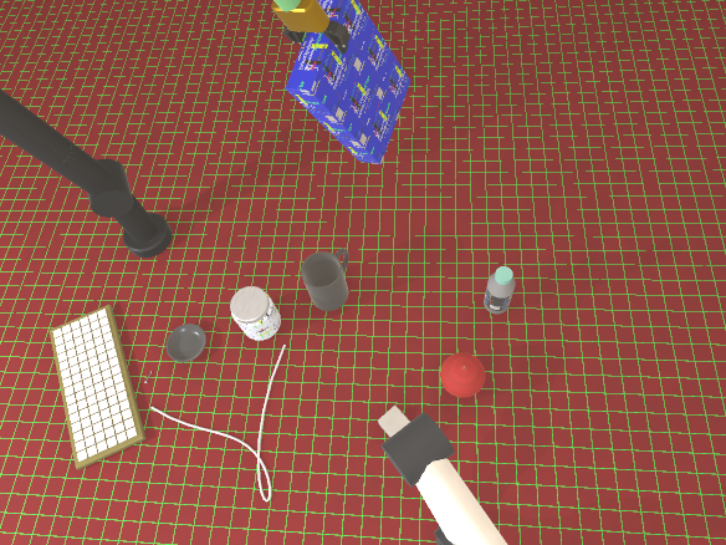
lens-to-point [134, 220] distance (cm):
114.6
point [429, 488] depth (cm):
63.5
camera depth of the bowl @ [185, 342] (cm):
112.6
far object point [394, 108] vs the bottle @ [499, 290]:
point [394, 108]
the mug @ [325, 274] depth (cm):
114.9
